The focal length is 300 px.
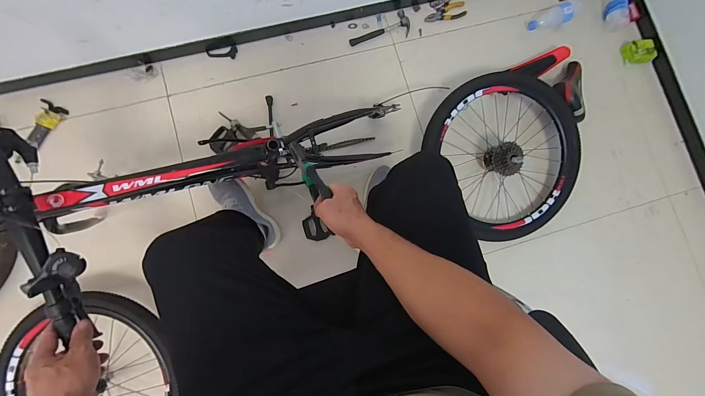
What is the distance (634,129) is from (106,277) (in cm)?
181.9

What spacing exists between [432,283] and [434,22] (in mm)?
1035

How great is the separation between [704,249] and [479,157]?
802 millimetres

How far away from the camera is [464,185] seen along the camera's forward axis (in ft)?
3.34

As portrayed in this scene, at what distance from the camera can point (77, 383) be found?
399mm

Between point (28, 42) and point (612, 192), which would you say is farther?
point (612, 192)

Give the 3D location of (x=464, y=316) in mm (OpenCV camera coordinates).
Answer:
(127, 134, 342)

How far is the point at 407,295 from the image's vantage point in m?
0.40

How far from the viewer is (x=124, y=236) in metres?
0.97

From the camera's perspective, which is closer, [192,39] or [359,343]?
[359,343]

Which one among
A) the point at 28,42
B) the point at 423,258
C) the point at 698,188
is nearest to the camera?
the point at 423,258

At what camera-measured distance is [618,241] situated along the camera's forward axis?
1.08 m

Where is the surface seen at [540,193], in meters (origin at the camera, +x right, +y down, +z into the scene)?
(0.629, -0.014, 1.010)

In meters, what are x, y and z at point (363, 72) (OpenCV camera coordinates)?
(0.039, -0.440, 1.061)

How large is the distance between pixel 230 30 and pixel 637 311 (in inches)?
67.01

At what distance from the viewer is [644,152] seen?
1.06 metres

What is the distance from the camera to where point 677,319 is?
104.6cm

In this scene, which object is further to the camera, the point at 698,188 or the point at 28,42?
the point at 698,188

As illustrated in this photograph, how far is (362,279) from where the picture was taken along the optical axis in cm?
50.1

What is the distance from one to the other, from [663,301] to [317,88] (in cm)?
142.3

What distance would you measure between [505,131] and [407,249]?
733mm

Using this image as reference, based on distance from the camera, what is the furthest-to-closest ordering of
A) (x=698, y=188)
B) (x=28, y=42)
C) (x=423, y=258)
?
(x=698, y=188)
(x=28, y=42)
(x=423, y=258)

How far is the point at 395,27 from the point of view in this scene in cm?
106.2
